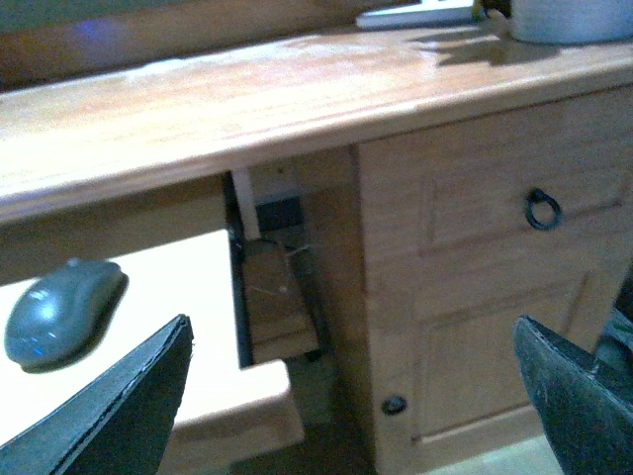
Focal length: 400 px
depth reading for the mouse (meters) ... 0.24
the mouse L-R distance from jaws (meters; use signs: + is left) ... 0.16
